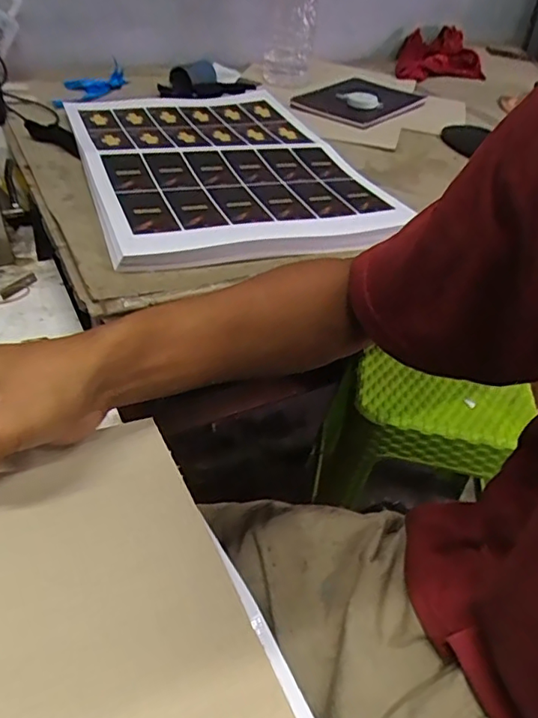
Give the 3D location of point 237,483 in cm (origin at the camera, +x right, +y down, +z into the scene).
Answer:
(-8.3, 32.3, 142.6)

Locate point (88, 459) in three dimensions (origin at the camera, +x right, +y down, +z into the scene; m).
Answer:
(-0.109, 0.061, 0.333)

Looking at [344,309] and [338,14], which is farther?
[338,14]

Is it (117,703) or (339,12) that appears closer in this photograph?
(117,703)

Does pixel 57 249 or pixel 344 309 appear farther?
pixel 57 249

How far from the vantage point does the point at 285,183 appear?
664 mm

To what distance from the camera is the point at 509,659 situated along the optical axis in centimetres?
33.9

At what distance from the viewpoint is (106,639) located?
261 mm

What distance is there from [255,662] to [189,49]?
0.99 meters

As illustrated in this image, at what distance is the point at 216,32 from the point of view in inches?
40.87

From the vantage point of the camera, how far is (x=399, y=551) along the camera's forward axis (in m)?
0.52

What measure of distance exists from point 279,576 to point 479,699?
7.26 inches

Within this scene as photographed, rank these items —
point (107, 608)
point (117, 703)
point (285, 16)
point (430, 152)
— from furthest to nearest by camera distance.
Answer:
point (285, 16) → point (430, 152) → point (107, 608) → point (117, 703)

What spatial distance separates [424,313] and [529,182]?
116 mm

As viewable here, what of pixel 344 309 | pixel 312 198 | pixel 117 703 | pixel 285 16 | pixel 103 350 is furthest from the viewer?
pixel 285 16

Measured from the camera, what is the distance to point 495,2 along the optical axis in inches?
49.83

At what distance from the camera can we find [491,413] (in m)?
0.85

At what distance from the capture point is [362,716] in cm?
40.6

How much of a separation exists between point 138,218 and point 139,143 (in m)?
0.21

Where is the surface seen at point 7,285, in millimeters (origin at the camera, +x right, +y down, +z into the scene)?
(-309, -86, 649)

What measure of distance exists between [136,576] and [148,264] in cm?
30.2

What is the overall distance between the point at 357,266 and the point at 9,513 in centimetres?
30.2

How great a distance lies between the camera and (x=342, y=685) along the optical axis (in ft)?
1.39
